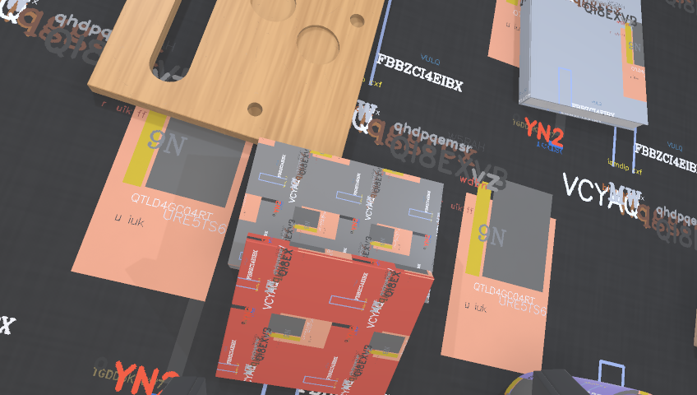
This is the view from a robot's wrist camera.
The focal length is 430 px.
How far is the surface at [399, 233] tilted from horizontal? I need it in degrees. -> 0
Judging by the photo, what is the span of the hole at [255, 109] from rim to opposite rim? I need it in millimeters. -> 12
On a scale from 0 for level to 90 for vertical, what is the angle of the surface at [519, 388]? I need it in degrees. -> 85
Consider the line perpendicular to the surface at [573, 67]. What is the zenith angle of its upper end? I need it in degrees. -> 0
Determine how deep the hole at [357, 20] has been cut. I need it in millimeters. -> 5
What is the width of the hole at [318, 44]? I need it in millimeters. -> 37
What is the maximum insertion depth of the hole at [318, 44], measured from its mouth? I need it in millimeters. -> 3
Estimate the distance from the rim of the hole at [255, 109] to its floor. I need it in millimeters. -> 9
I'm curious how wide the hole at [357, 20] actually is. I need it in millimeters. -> 13
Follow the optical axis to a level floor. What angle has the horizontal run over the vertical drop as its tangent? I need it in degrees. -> 18
